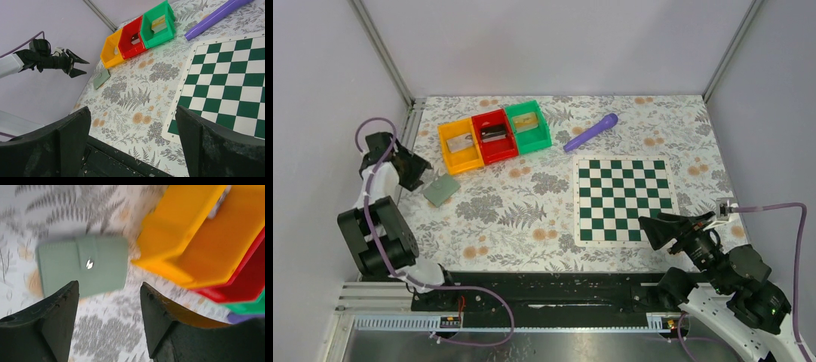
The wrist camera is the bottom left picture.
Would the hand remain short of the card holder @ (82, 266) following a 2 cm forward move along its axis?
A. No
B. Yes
B
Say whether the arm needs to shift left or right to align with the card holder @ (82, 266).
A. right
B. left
B
